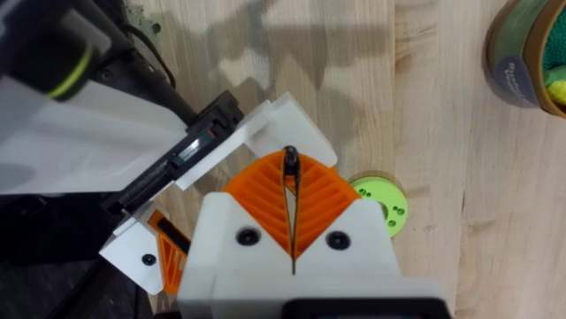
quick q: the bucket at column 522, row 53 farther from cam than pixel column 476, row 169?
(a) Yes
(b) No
b
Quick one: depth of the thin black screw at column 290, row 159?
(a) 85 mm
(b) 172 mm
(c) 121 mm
b
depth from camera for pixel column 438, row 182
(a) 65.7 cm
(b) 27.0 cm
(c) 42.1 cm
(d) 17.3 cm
c
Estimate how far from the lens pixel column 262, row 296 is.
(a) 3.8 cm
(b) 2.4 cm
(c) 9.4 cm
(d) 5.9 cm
c
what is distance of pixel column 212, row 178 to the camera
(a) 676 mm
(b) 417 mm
b
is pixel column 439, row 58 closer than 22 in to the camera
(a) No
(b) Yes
b
